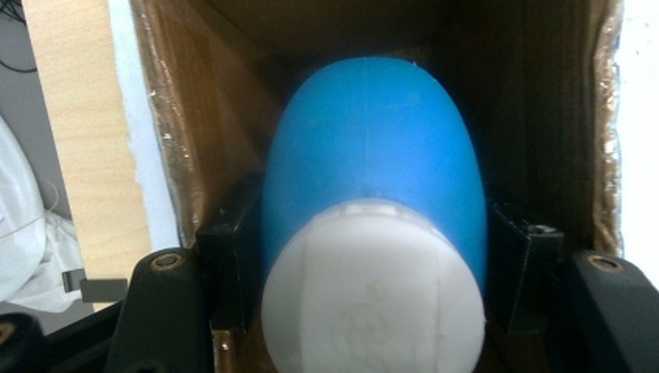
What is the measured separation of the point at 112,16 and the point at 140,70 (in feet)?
0.156

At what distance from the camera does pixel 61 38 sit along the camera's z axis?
27.3cm

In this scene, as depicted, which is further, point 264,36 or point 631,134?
point 631,134

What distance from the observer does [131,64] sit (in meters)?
0.255

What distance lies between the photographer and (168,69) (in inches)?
3.16

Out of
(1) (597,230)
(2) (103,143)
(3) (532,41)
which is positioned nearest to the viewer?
(1) (597,230)

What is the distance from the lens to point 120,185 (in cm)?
28.2

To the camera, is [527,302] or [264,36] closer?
[527,302]

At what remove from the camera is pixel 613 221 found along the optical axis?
0.065m

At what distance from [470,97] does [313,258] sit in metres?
0.118

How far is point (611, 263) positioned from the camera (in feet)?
0.213

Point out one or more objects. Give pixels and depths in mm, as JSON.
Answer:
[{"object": "white cap", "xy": [373, 283], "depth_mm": 59}]

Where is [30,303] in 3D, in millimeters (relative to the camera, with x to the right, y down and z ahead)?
(-926, 362, 1036)

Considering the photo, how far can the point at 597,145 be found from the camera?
0.073m

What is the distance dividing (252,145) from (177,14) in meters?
0.052

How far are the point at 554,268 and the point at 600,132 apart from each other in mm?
31

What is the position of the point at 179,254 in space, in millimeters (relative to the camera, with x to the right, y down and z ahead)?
(-32, 14, 71)

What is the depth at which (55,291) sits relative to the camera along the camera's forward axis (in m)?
1.025
